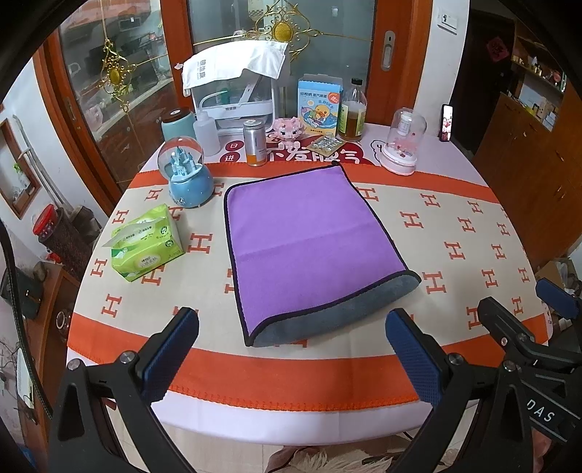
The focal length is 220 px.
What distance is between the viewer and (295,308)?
1.070 ft

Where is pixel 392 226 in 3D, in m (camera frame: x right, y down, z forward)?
(0.209, -0.041, 0.422)

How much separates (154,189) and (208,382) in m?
0.481

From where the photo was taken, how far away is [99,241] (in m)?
0.406

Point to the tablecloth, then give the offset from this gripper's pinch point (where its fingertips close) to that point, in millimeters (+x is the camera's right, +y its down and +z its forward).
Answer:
[455, 233], offset (381, -65, 281)

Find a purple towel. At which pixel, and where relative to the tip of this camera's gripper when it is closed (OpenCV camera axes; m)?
(309,244), offset (0.036, -0.038, 0.261)

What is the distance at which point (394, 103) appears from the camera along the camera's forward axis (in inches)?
25.09

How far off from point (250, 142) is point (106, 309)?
0.481 metres

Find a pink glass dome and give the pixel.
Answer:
(402, 142)

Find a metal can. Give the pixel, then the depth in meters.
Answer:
[255, 142], 0.479 meters

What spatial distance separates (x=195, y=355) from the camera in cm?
28.4

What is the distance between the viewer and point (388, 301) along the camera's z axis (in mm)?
320

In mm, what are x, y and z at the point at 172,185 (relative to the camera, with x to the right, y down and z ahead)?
(-242, -126, 406)

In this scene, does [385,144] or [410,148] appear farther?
[385,144]

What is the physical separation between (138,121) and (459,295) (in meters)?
1.752

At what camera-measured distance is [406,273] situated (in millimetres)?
339

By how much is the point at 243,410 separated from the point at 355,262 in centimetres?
29.2

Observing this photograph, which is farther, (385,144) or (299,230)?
(385,144)

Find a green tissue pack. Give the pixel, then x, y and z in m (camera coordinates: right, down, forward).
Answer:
(149, 244), at (-0.237, -0.004, 0.328)

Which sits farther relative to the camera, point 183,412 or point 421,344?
point 183,412

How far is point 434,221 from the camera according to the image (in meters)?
0.429

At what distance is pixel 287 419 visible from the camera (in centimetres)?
23.6

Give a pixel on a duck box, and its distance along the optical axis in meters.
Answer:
(320, 106), 0.549 meters
